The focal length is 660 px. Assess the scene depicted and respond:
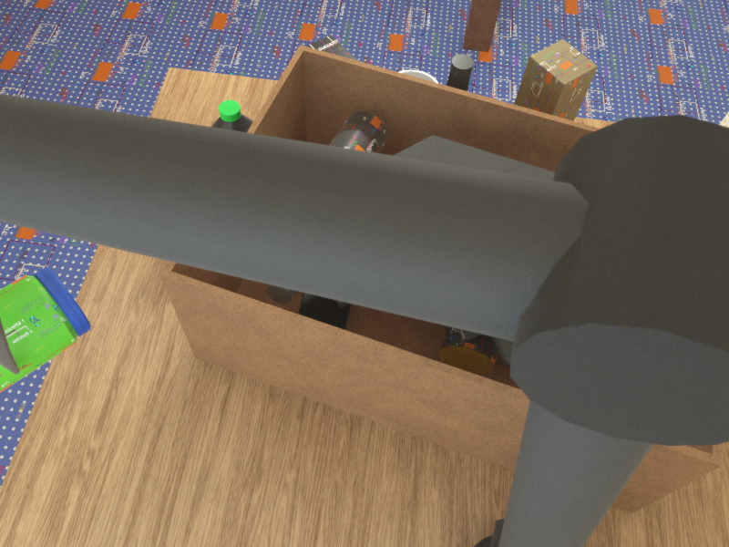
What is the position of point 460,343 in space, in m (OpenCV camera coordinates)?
(0.124, 0.090, 0.853)

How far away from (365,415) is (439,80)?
6.323 ft

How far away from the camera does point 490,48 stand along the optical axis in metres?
2.635

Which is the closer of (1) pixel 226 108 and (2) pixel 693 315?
(2) pixel 693 315

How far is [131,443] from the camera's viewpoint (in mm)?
840

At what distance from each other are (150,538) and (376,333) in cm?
38.6

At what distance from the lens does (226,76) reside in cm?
118.9

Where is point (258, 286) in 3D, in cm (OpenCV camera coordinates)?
(-15.5, 1.9, 96.4)

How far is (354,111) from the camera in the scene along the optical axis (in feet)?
3.202

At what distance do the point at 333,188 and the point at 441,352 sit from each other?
2.161 ft

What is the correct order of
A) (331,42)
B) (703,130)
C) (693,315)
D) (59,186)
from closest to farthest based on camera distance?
(693,315)
(703,130)
(59,186)
(331,42)

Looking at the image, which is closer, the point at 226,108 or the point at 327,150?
the point at 327,150

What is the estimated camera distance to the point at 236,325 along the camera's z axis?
0.760 meters

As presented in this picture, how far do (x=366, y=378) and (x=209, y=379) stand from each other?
250 mm

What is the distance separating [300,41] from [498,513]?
2.202 metres

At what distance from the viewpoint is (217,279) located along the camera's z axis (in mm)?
867

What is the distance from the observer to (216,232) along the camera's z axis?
0.845 ft

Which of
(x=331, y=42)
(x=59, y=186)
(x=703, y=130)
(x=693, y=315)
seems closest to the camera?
(x=693, y=315)

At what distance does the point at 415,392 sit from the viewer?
742mm

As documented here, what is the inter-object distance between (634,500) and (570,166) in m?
0.670

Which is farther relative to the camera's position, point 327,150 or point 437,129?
point 437,129

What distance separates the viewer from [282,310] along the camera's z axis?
70.1cm

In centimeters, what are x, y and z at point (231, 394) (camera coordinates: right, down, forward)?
(-17.8, 16.1, 88.0)
